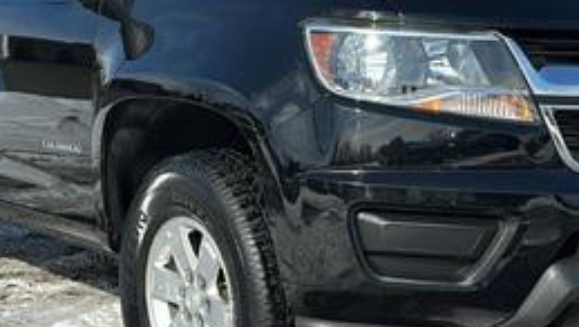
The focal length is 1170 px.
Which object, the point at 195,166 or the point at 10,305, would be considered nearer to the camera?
the point at 195,166

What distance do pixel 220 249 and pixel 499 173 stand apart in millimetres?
844

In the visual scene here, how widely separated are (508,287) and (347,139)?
533 millimetres

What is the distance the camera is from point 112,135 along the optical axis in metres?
3.83

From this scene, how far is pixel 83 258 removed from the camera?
6327 mm

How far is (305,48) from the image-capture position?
3.00 meters

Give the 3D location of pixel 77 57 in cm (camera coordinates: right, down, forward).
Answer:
(-72, -36, 395)

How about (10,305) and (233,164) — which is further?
(10,305)

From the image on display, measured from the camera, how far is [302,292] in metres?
3.00

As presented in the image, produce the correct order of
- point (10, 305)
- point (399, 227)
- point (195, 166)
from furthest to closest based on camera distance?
point (10, 305) > point (195, 166) > point (399, 227)

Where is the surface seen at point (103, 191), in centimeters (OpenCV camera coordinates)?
(-63, 9, 394)

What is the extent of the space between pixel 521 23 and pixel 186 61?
3.26 ft

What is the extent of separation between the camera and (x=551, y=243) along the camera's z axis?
283 centimetres

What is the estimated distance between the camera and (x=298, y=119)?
2.98 m

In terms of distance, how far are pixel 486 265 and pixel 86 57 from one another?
168cm

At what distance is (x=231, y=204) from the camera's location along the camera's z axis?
3.19 metres

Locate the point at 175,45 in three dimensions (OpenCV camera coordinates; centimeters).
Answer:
(-34, -35, 345)

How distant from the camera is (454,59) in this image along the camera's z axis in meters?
2.92

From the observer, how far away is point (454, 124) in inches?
113

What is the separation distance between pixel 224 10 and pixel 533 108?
942 mm

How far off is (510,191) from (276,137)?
62 cm

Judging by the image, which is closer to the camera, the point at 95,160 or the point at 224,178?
the point at 224,178

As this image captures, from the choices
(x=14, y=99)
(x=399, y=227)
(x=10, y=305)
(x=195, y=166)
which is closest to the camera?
(x=399, y=227)
